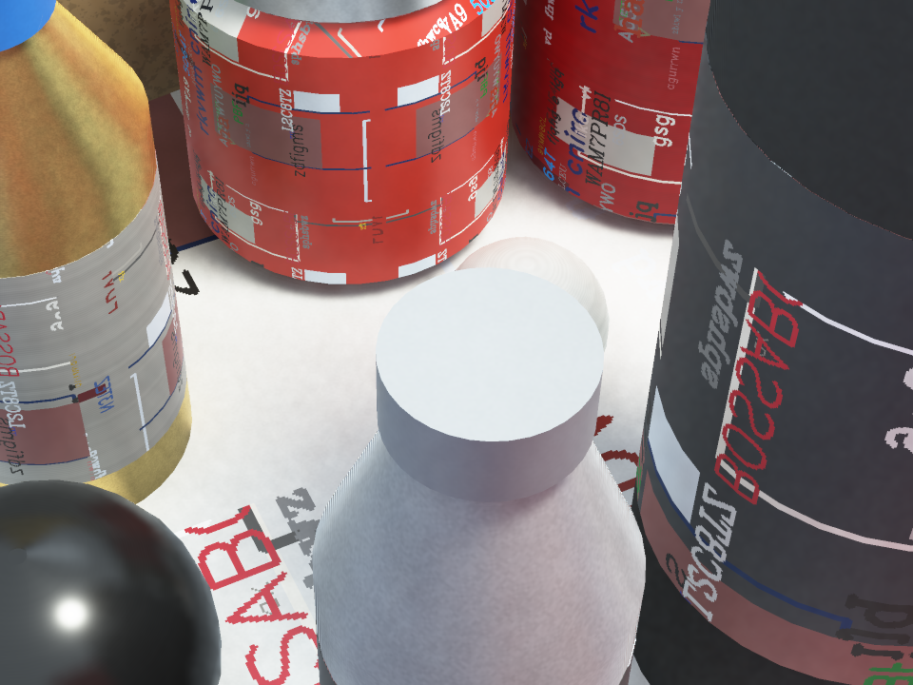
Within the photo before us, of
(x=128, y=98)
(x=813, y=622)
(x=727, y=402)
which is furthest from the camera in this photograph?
(x=128, y=98)

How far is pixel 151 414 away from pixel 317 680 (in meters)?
0.07

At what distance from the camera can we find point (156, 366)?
395mm

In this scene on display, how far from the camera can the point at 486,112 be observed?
17.18 inches

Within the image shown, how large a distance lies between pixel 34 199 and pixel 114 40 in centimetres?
15.3

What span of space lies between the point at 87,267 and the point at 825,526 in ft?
0.48

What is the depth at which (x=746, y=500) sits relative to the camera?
0.32 meters

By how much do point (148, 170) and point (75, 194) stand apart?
2.3 cm

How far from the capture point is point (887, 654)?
33.6 centimetres

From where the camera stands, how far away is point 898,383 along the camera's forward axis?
282 mm

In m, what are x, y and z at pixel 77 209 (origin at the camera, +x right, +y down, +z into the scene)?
(-0.071, -0.025, 0.346)

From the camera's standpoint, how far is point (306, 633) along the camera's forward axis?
1.300 feet

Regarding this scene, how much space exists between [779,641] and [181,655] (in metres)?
0.11

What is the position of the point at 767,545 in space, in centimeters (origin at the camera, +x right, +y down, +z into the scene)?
(5.4, 3.6, 32.5)

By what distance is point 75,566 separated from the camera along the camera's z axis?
1.077ft

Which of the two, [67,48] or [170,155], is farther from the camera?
[170,155]

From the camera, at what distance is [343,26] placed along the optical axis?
0.40 metres

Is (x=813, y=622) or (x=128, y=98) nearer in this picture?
(x=813, y=622)

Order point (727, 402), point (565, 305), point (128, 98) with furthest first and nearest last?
point (128, 98) → point (727, 402) → point (565, 305)

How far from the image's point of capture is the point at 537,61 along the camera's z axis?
0.46 meters

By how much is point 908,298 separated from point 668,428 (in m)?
0.08

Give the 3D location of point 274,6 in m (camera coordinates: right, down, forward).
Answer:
(-0.039, -0.072, 0.396)

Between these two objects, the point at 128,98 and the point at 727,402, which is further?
the point at 128,98
